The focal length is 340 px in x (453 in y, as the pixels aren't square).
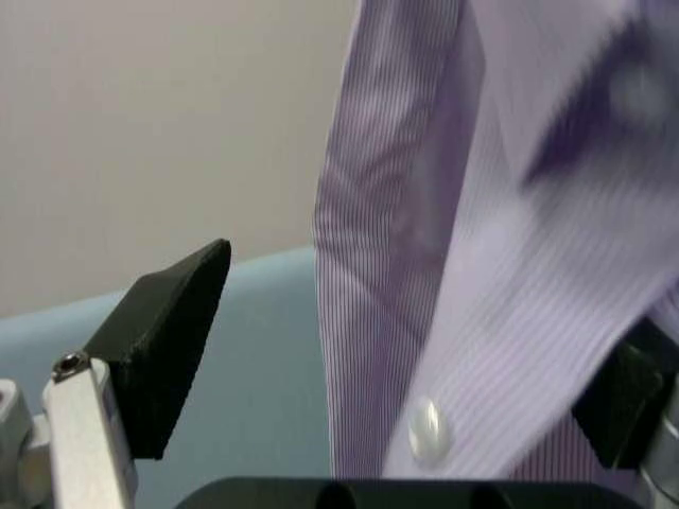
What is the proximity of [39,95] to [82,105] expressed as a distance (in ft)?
0.312

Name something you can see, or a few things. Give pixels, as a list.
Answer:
- shirt (499,232)

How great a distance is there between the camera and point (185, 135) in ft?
2.299

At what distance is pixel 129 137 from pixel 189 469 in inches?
19.94

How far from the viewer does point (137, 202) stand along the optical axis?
0.715 m

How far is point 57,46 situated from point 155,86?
218 mm

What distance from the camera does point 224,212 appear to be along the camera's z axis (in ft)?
2.313

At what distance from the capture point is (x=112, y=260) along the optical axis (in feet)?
2.379

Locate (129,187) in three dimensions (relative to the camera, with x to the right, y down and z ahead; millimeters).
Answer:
(-432, -108, 714)

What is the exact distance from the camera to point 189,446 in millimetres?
595

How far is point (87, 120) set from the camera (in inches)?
27.93

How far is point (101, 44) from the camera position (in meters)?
0.701

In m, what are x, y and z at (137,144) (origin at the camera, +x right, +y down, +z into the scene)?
(-0.413, -0.173, 0.707)

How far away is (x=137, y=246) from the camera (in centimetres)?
72.0

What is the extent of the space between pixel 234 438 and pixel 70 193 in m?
0.530
